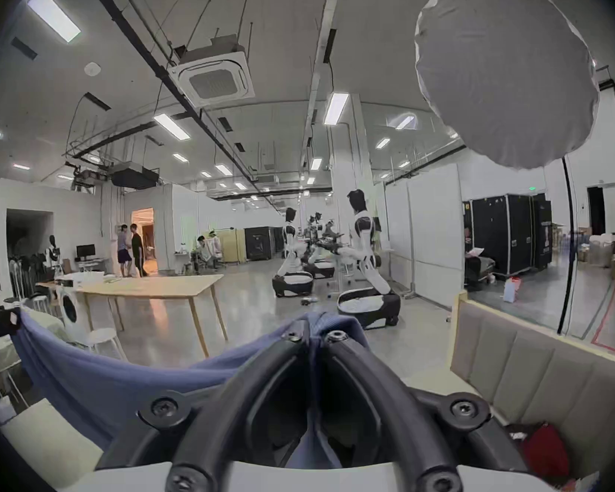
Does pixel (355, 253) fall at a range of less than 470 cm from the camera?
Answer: yes
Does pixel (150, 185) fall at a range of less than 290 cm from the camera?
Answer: no
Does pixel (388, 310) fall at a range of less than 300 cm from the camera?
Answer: yes
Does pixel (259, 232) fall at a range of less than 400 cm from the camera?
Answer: no
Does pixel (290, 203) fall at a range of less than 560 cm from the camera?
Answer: no
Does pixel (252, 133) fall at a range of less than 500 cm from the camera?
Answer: no
